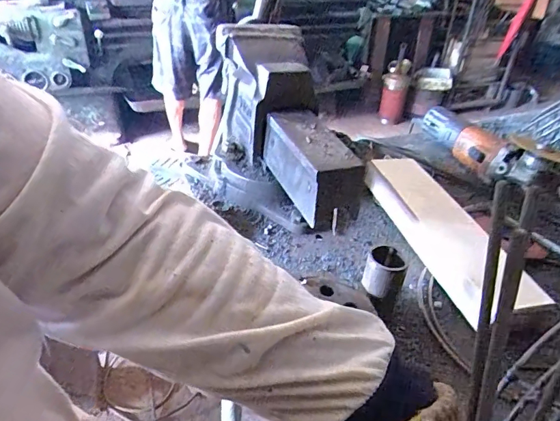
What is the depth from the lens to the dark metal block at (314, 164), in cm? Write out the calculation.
Edges: (277, 112), (354, 219)
True size across the view ≈ 16.5 cm
Apparent size = √((354 - 277)² + (219 - 112)²) = 132 px
Focal length ≈ 430 px
Depth = focal length × true size / apparent size = 430 × 16.5 / 132 = 53.8 cm
